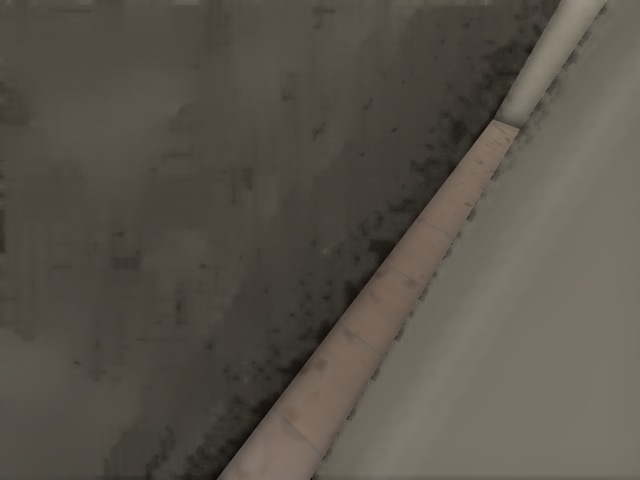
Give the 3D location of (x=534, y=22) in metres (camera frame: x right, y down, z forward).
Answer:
(0.351, -0.356, 0.453)

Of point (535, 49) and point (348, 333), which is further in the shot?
point (535, 49)

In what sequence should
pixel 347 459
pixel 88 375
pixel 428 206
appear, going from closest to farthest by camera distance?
1. pixel 88 375
2. pixel 347 459
3. pixel 428 206

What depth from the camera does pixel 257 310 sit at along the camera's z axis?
15.0cm

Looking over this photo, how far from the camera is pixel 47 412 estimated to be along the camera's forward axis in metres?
0.073

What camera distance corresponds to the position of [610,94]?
0.099 metres

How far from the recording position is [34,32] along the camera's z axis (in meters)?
0.038

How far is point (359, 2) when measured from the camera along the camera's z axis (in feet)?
0.287

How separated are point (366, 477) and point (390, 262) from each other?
0.412 meters

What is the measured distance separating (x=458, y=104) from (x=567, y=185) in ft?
0.868

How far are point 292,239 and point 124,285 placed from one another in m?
0.077

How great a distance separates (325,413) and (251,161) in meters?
0.352

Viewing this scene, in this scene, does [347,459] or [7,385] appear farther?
[347,459]

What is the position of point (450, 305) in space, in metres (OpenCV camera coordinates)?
(0.067, 0.034, 0.143)

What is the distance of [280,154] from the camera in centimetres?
9.5

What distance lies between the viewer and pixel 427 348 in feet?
0.431

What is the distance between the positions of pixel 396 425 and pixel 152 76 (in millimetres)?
123

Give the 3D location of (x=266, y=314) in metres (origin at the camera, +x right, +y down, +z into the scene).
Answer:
(-0.032, 0.044, 0.163)

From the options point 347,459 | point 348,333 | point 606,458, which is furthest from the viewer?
point 348,333

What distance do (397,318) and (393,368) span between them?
0.230 m

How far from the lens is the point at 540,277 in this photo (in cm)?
6.1

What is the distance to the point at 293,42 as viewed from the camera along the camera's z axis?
0.075 metres

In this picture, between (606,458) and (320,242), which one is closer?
(606,458)
